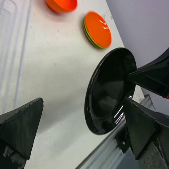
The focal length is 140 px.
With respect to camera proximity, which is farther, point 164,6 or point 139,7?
point 139,7

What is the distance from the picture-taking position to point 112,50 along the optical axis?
19.5cm

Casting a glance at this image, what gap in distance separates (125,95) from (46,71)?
207 millimetres

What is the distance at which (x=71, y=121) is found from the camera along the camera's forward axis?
36.8 cm

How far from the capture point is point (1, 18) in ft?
1.039

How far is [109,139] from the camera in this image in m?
0.445

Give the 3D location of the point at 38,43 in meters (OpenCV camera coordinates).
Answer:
(-0.122, -0.108, 0.365)

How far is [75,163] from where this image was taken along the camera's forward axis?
0.341 m

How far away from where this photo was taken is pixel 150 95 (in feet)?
2.370

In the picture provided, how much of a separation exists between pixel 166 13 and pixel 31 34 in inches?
22.33

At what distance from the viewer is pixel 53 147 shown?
31.6cm

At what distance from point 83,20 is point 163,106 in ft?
1.887

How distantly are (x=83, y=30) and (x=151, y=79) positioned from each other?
1.123 ft

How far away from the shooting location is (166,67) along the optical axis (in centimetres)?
24.6

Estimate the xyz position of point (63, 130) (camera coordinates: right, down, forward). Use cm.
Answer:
(-5.3, 11.5, 34.5)

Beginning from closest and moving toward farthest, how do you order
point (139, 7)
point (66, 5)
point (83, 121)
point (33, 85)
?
point (33, 85) → point (83, 121) → point (66, 5) → point (139, 7)

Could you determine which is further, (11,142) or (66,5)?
(66,5)
